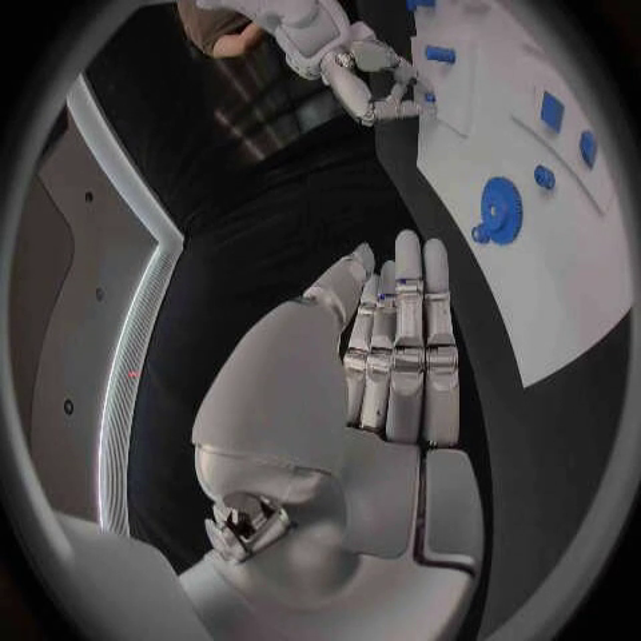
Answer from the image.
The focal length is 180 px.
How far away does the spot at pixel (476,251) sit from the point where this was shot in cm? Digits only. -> 19.0
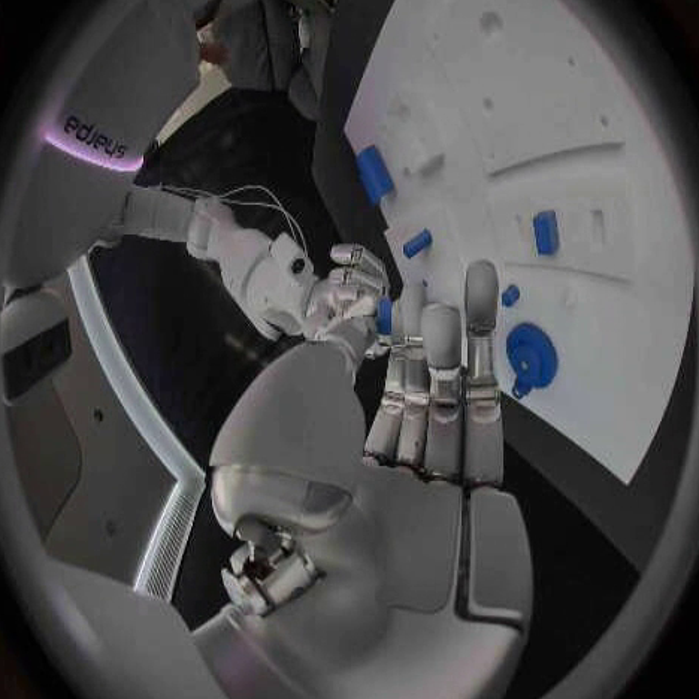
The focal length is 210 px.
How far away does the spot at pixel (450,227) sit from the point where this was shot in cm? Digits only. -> 19.1
